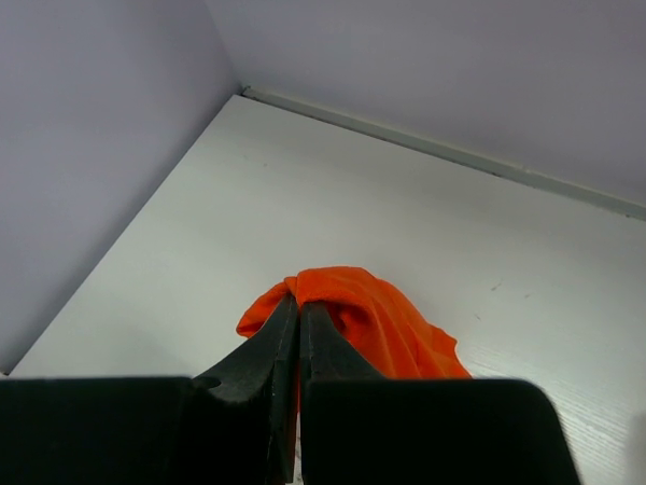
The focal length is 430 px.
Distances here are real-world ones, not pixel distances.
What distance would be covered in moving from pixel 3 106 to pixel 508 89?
0.707 m

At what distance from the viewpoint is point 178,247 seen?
77.5 centimetres

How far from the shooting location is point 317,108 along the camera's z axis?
2.890ft

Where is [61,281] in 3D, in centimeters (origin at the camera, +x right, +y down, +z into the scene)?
(-47.6, 7.2, 76.4)

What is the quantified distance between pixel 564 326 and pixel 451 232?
8.23 inches

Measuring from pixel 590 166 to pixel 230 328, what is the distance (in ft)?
2.004

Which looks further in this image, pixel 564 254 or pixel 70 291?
pixel 70 291

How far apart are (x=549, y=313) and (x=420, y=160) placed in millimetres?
333

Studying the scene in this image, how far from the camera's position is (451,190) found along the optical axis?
2.381 ft

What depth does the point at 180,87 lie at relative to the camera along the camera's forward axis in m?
0.807

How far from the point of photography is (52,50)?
59.4 cm

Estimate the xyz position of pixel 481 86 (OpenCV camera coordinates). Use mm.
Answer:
(237, -232, 634)

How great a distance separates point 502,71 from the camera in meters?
0.593

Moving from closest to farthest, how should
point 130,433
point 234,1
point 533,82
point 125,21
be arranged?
point 130,433 < point 533,82 < point 125,21 < point 234,1

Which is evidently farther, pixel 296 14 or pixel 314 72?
pixel 314 72

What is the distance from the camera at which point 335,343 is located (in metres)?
0.097

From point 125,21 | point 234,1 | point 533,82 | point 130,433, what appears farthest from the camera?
point 234,1

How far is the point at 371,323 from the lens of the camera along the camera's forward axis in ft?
0.507

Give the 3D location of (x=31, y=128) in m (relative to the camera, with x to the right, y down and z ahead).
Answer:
(-0.428, -0.167, 0.615)

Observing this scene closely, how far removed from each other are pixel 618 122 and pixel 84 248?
877 mm

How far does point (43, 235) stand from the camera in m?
0.699

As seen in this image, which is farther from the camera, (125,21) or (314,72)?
(314,72)

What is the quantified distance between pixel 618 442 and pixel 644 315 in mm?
174
